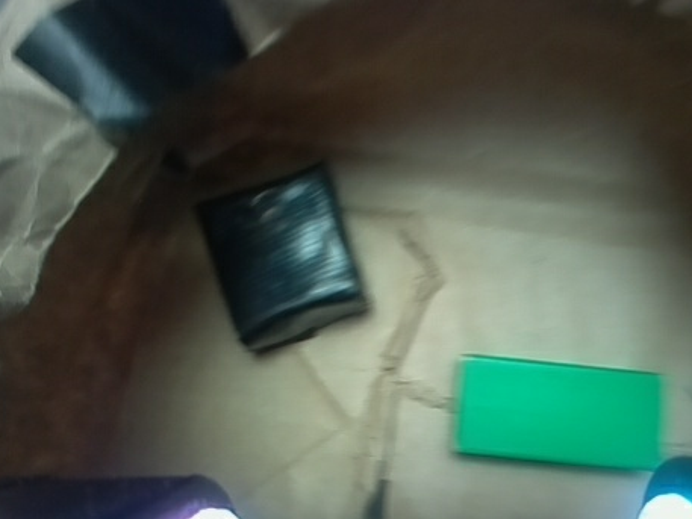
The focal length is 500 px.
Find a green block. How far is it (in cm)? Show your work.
Location: (524, 410)
Endpoints: (459, 403), (658, 423)
Span in the image = √((658 − 459)² + (423 − 403)²) = 200 px
Real span ≈ 5.9 cm
Distance from the camera = focal length × real span ÷ span in the image = 500 × 5.9 ÷ 200 = 14.8 cm
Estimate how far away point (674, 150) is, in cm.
15.3
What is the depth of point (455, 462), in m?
0.159
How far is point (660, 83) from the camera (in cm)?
13.2
